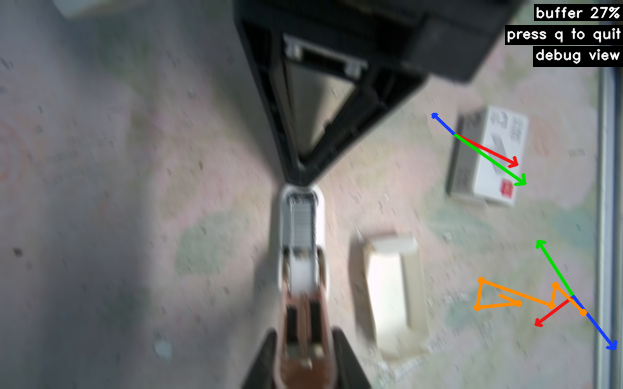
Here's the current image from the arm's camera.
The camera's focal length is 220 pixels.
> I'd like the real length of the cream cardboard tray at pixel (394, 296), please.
Roughly 2.8 inches
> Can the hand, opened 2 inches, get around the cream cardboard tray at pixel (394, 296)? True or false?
True
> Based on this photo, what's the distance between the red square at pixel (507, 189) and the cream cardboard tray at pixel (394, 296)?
Roughly 3.8 inches
